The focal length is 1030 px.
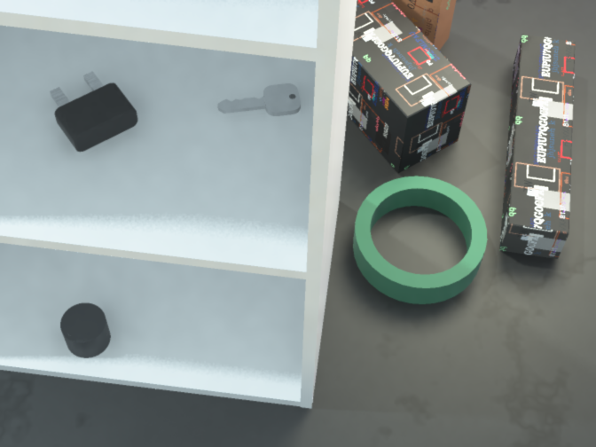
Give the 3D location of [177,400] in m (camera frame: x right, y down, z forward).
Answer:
(-0.083, 0.122, 0.712)

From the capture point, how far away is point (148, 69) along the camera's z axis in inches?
24.84

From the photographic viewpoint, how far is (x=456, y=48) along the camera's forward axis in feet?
2.93

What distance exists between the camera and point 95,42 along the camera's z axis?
642 millimetres

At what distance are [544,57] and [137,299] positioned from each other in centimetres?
38.3

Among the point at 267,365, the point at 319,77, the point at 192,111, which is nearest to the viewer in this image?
the point at 319,77

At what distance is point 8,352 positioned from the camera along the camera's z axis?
2.364 ft

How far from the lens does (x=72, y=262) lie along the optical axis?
29.93 inches

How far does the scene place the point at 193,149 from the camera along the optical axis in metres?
0.60

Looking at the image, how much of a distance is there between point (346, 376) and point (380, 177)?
17.4 cm

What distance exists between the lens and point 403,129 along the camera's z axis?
2.535 feet

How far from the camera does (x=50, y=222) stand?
22.44 inches

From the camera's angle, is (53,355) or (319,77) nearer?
(319,77)

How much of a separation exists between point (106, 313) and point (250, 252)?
0.701ft

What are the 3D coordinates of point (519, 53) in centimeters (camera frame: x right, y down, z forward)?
(18.4, -14.1, 85.1)

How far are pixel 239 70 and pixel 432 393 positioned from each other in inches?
10.35

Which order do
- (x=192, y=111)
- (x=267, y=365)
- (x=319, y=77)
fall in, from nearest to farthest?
(x=319, y=77)
(x=192, y=111)
(x=267, y=365)

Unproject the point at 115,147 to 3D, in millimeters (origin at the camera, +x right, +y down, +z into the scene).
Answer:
(-105, -44, 598)

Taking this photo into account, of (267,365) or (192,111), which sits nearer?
(192,111)

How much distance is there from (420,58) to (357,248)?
158 mm

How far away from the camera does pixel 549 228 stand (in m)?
0.75

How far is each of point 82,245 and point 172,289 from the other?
0.631ft
